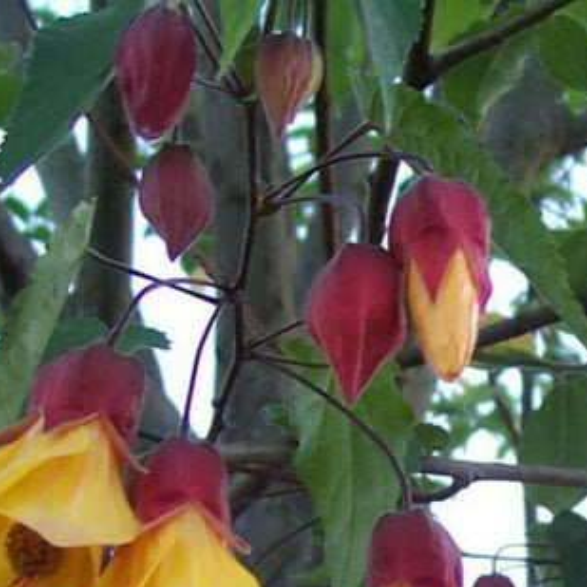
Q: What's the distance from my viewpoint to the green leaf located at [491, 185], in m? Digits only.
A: 0.511
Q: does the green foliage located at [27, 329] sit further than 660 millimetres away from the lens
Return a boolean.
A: false
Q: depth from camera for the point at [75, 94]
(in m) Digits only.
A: 0.477
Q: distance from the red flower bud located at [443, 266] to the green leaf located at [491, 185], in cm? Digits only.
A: 2.8
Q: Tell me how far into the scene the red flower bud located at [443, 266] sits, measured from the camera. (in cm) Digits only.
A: 49.2
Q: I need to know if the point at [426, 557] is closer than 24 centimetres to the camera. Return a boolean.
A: false
